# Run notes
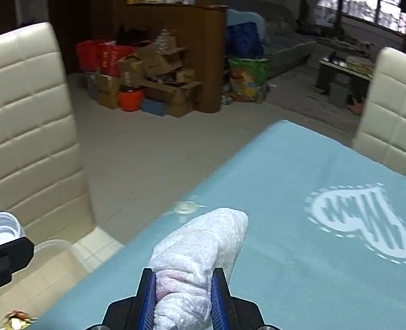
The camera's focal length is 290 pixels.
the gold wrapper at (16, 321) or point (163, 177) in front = the gold wrapper at (16, 321)
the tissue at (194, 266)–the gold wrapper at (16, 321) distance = 453 mm
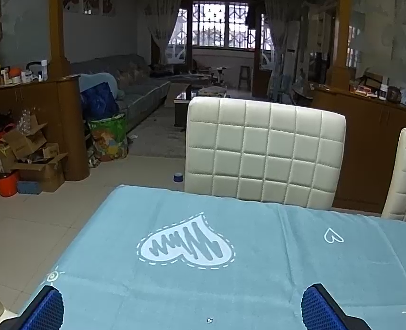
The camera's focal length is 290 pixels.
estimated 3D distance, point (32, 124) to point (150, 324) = 2157 mm
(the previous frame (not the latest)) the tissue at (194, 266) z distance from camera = 113 mm
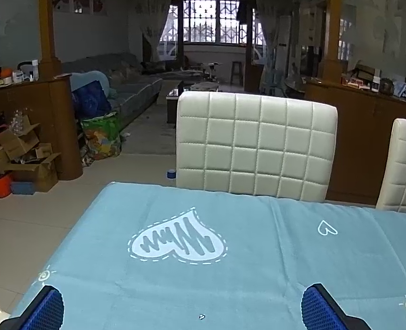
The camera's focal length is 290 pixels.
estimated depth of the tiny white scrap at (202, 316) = 348 mm
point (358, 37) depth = 1962 mm
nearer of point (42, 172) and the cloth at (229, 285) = the cloth at (229, 285)
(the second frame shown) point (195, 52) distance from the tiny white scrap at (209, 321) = 5828 mm
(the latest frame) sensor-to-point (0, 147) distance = 1905 mm
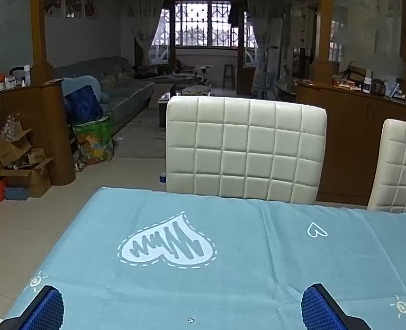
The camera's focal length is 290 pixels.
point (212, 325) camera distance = 341 mm
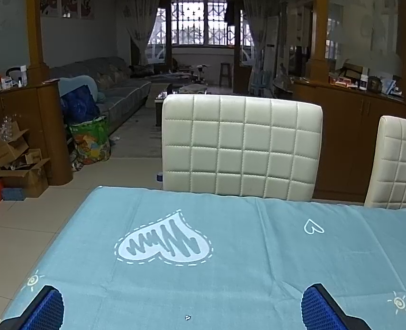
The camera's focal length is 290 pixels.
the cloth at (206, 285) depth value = 404 mm
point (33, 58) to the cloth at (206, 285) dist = 2201 mm
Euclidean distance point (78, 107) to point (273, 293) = 2629 mm
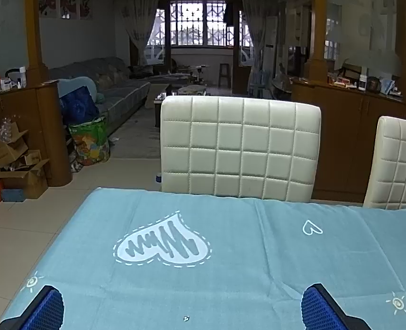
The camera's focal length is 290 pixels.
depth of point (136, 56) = 5567 mm
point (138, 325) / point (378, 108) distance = 2089 mm
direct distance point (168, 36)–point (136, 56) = 761 mm
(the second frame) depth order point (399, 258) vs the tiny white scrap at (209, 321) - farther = point (399, 258)
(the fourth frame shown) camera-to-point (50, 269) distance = 415 mm
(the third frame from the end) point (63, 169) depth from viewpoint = 2217 mm
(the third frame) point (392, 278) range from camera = 407 mm
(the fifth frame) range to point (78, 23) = 3872 mm
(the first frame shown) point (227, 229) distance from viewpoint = 137 mm
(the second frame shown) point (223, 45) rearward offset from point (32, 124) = 3506 mm
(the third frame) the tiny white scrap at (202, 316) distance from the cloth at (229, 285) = 70 mm
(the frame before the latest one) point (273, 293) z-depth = 392 mm
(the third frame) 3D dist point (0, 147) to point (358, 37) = 2956 mm
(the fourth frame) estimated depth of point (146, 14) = 5245 mm
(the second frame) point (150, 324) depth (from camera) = 338 mm
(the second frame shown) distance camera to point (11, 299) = 1119 mm
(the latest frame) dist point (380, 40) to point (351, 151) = 952 mm
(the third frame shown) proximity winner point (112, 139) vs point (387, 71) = point (387, 71)
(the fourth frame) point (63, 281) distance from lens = 392 mm
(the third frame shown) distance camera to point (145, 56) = 5554 mm
